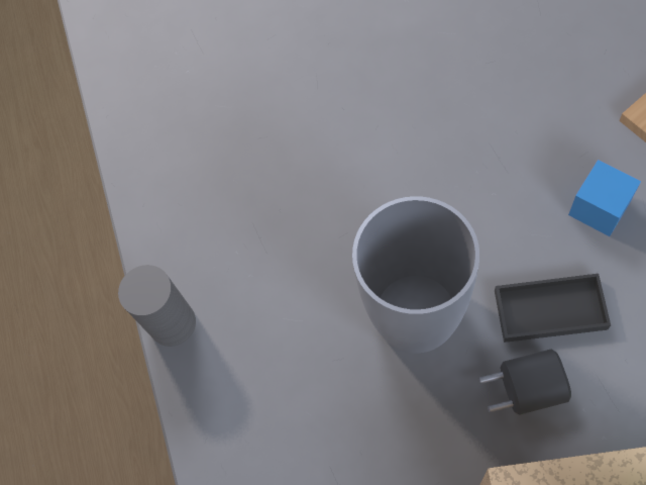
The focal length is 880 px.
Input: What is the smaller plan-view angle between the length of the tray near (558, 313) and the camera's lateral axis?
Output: ~5 degrees.
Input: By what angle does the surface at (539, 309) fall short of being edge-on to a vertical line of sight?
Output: ~90 degrees.
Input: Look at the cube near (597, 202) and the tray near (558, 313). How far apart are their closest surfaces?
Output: ~3.3 centimeters.
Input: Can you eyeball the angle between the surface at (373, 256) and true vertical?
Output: ~3 degrees.
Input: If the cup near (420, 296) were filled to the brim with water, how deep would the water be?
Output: ~10.4 centimeters.
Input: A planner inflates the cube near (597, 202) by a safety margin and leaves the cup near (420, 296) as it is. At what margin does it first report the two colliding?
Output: ~9.6 centimeters.
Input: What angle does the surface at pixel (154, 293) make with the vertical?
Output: ~90 degrees.
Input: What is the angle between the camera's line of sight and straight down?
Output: ~24 degrees.
